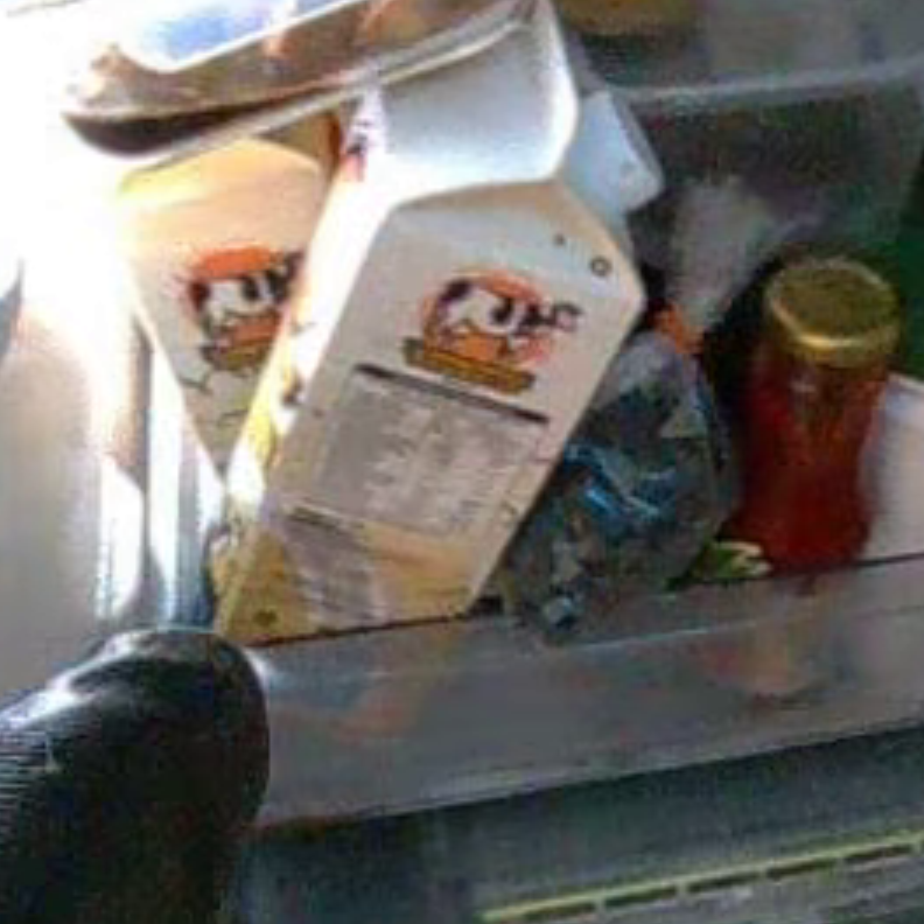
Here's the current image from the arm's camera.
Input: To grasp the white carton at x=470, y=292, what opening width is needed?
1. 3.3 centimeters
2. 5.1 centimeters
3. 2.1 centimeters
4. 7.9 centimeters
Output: 4. 7.9 centimeters
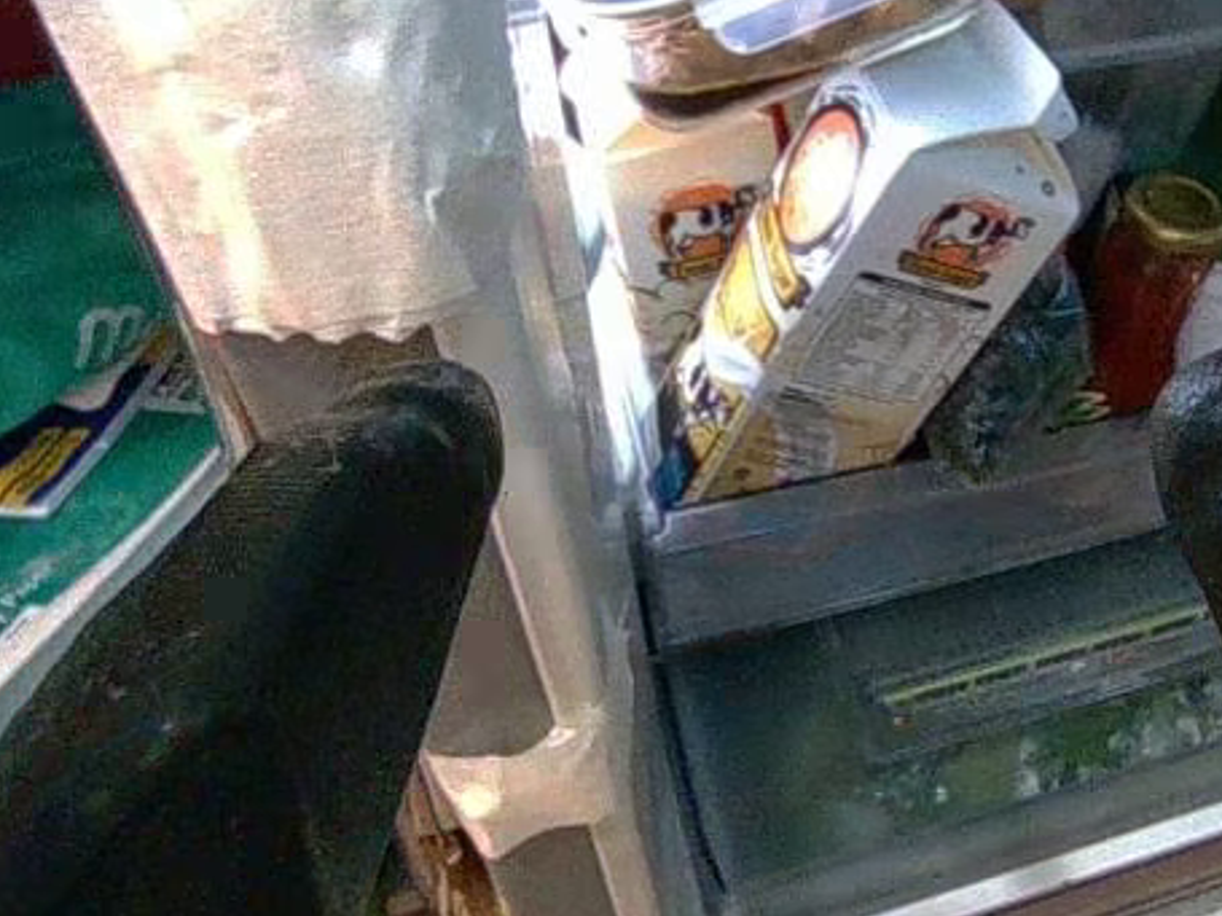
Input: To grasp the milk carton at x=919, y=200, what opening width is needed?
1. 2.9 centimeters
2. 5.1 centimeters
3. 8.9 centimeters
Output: 3. 8.9 centimeters
